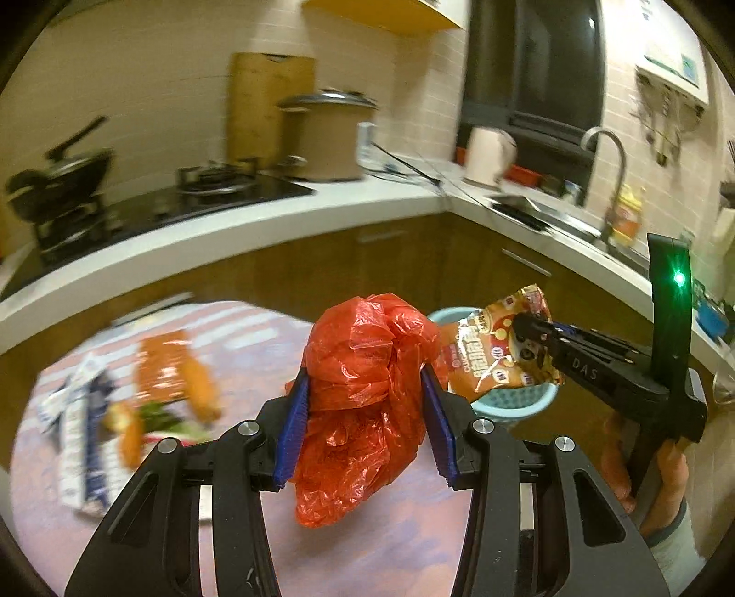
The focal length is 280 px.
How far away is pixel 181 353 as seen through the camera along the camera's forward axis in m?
0.286

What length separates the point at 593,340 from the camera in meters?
0.179

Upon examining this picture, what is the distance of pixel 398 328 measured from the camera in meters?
0.117

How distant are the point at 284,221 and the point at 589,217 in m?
1.114

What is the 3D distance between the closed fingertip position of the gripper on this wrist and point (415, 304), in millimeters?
786

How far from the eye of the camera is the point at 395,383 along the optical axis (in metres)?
0.110

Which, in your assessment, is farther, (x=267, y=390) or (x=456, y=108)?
(x=456, y=108)

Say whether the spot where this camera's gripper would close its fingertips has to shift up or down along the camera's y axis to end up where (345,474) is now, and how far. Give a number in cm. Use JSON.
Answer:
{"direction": "down", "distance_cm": 3.3}

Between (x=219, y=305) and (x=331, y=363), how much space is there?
1.132 feet

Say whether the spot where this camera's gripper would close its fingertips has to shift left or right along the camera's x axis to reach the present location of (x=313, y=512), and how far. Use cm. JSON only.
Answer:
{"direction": "left", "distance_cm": 2.1}

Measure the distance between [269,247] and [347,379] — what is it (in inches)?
16.35

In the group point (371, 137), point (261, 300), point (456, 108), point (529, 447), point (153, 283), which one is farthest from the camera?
point (456, 108)

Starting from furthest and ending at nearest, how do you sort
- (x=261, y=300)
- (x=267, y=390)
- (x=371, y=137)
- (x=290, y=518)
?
(x=371, y=137)
(x=261, y=300)
(x=267, y=390)
(x=290, y=518)

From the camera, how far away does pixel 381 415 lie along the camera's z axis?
0.109 metres

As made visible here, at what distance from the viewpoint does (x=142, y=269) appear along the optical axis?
306mm

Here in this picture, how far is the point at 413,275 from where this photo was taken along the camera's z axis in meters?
0.818

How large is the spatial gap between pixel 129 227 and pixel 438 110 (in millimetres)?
1252

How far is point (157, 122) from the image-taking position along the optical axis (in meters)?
0.546

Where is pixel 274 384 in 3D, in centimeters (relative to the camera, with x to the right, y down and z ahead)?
(-10.4, 9.0, 29.6)

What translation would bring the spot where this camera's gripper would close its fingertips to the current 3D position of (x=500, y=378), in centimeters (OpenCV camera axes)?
(10.9, 2.5, 7.6)

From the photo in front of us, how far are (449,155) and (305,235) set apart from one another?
1103 millimetres

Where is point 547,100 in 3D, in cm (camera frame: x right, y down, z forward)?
(79.3, -89.9, 80.6)

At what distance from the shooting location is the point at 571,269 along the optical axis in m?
0.529

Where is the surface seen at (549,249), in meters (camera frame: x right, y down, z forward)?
(0.429, -0.128, 0.557)

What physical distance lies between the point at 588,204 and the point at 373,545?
126.1 centimetres

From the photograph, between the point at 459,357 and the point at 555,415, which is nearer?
the point at 459,357

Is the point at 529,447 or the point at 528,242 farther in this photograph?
the point at 528,242
